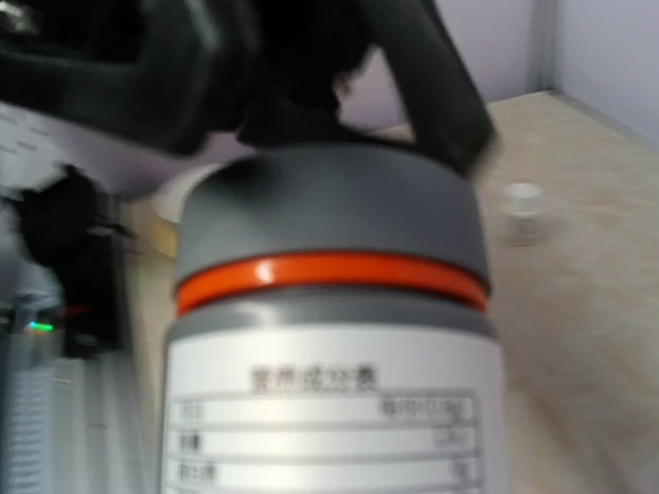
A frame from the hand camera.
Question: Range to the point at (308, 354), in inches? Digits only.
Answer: 2.1

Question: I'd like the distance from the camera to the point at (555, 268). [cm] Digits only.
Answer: 49.6

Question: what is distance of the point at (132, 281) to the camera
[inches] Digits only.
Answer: 22.0

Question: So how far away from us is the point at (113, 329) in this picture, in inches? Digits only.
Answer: 19.3

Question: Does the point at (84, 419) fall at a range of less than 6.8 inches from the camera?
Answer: No.

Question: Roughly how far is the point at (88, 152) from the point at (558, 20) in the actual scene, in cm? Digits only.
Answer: 78.1

